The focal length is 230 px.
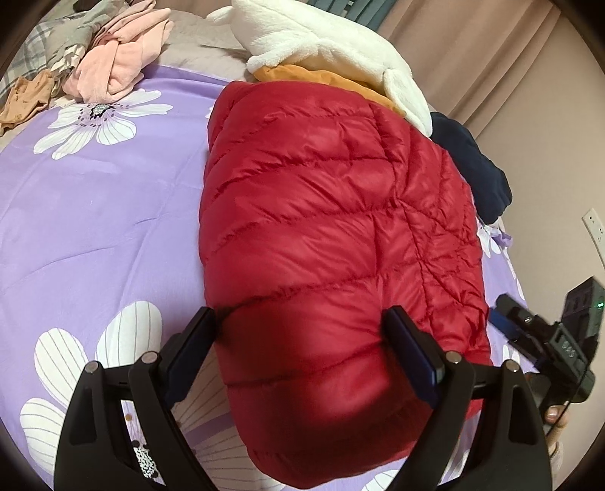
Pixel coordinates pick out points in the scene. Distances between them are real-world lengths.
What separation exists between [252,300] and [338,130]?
96mm

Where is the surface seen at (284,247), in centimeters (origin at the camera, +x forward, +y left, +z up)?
(9.5, 0.8, 0.0)

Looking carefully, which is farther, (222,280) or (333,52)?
(333,52)

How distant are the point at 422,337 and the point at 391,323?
0.015 m

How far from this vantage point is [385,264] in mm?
101

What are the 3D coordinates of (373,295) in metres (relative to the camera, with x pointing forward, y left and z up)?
(0.094, -0.030, -0.020)

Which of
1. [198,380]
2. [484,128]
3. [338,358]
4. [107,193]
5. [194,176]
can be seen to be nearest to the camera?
[338,358]

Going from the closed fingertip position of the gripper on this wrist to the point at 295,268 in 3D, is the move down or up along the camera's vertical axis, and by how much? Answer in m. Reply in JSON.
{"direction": "up", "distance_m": 0.027}

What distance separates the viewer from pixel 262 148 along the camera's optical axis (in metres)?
0.109

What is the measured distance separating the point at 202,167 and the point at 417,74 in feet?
4.169

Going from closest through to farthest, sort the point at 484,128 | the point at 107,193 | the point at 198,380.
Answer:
the point at 198,380
the point at 107,193
the point at 484,128

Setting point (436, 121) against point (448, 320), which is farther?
point (436, 121)

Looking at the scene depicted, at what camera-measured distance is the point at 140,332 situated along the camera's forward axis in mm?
137

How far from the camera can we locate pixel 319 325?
3.12 inches

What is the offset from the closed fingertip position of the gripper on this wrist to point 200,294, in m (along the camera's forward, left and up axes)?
(0.046, 0.083, -0.003)

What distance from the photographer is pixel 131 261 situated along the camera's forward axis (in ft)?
0.530

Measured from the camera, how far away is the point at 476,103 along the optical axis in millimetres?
917

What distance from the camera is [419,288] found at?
0.343 feet

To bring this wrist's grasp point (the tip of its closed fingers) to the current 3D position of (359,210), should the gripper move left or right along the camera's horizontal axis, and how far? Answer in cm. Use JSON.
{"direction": "right", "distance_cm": 2.7}

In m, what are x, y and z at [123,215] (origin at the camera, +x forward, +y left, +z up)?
(0.178, 0.176, 0.033)

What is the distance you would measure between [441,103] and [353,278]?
1.462m

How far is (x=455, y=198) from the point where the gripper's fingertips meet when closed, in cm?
12.4

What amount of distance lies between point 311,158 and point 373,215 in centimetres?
4.1

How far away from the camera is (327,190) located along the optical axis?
10.2cm

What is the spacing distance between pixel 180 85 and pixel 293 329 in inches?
19.05

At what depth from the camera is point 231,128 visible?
4.79 inches

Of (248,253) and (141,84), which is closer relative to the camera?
(248,253)
